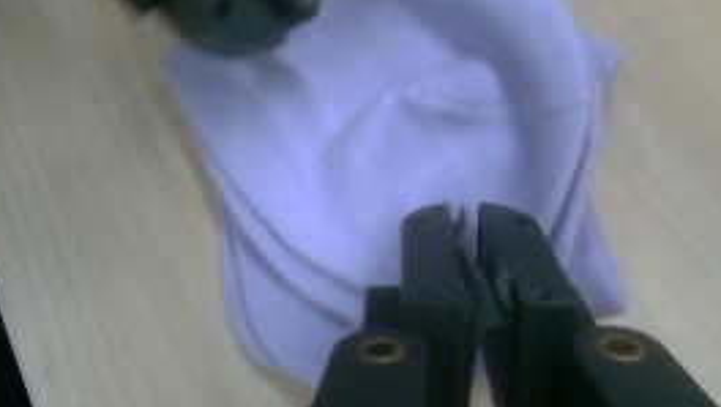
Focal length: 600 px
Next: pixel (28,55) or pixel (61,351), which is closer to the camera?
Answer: Pixel (61,351)
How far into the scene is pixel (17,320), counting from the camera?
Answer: 132 mm
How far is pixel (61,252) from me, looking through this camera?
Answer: 138 mm
